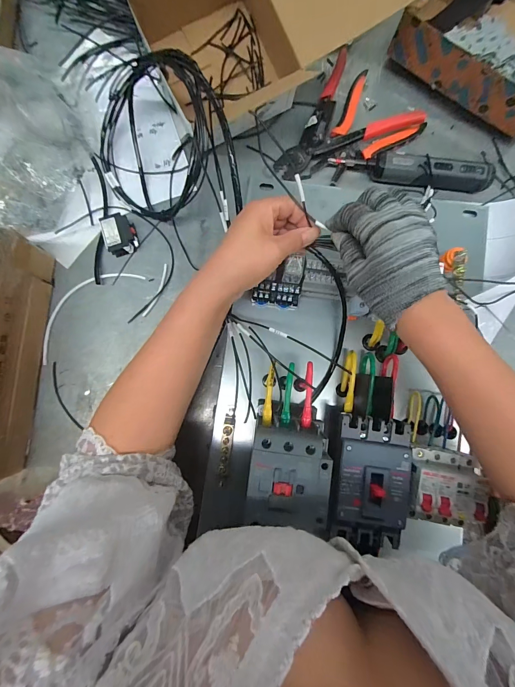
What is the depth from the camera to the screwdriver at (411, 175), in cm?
40.6
